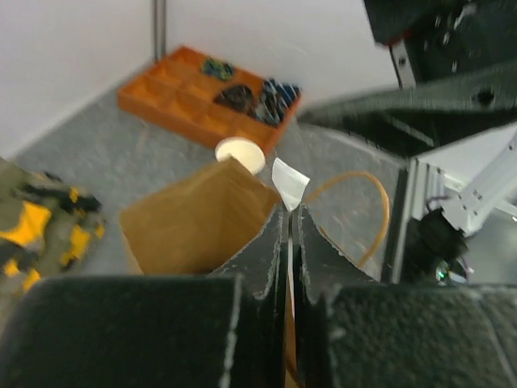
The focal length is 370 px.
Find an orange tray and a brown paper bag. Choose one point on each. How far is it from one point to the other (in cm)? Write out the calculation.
Orange tray: pixel (172, 96), depth ≈ 83.7 cm
Brown paper bag: pixel (189, 227), depth ≈ 40.5 cm
Offset across the image ≈ 27.8 cm
Depth offset = 83.7 − 40.5 = 43.2 cm
Distance = √(offset across the image² + depth offset²) = √(27.8² + 43.2²) = 51.4 cm
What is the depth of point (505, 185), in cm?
54.6
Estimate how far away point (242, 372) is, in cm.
4.2
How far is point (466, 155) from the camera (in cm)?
90.3
